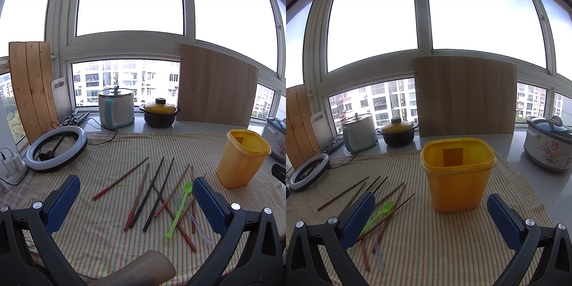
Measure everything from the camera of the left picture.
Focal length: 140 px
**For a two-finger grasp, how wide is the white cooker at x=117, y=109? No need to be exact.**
About 16 cm across.

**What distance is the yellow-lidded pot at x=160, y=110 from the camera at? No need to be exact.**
Roughly 58 cm.

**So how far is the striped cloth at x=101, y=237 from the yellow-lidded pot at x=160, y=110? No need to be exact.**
About 52 cm, straight-line.

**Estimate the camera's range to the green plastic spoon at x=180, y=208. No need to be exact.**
That's 26 cm.

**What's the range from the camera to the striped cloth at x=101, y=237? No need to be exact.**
Depth: 21 cm.

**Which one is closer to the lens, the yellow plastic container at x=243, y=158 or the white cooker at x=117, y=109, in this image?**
Looks like the yellow plastic container.

